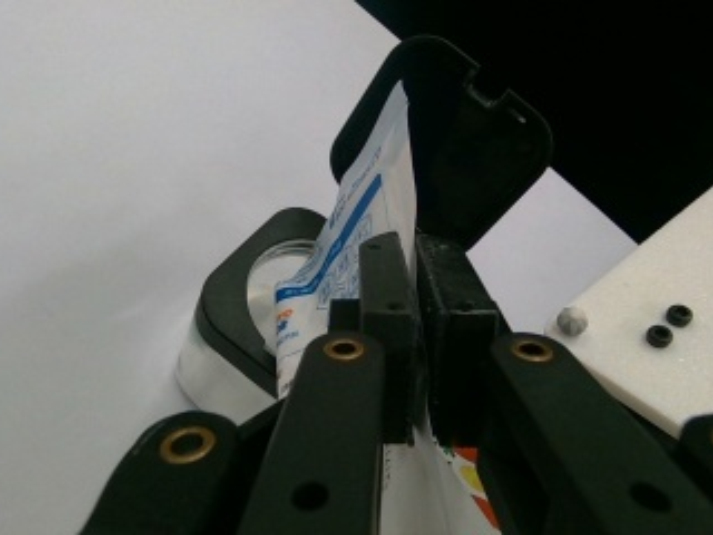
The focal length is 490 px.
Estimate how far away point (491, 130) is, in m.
0.18
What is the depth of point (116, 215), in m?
0.26
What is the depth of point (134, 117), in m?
0.30
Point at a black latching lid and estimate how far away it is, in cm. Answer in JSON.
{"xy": [482, 139], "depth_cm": 18.2}
